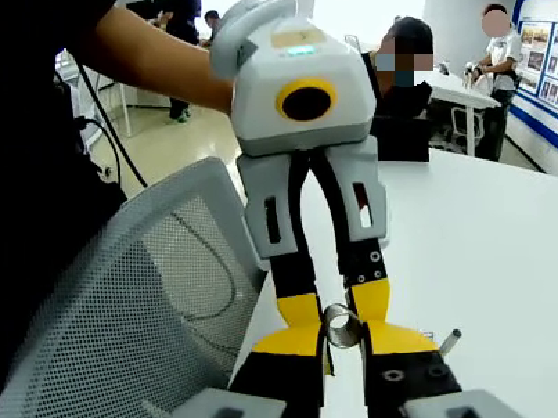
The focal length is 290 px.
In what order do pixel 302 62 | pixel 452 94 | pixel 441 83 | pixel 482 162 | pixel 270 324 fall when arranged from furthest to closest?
pixel 441 83 → pixel 452 94 → pixel 482 162 → pixel 270 324 → pixel 302 62

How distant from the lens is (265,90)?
123 millimetres

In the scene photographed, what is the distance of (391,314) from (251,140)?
0.28m

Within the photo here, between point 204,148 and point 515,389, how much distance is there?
2641mm

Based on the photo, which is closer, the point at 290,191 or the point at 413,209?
the point at 290,191

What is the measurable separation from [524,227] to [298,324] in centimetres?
57.9

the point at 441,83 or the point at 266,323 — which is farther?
the point at 441,83

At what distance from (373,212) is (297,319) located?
70 millimetres

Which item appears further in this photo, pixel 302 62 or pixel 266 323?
pixel 266 323

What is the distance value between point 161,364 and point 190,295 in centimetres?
9.1

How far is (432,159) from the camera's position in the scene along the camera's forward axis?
692 millimetres

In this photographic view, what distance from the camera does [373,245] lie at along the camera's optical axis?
0.491 ft

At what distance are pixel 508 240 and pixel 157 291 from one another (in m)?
0.57

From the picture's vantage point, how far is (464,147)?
2167 millimetres

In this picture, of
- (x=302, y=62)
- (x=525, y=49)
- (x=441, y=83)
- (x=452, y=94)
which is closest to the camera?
(x=302, y=62)

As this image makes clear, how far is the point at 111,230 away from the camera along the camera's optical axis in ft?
0.81

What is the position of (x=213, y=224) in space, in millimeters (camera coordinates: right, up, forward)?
(-80, -20, 352)

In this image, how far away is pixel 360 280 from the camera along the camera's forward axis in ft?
0.48

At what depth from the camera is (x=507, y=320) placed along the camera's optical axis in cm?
28.8

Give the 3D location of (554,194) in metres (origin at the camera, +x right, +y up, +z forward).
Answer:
(0.767, 0.025, 0.554)

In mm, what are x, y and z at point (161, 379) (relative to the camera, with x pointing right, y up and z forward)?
(-139, -185, 263)

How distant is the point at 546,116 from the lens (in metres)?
2.16

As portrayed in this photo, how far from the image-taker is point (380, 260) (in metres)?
0.15
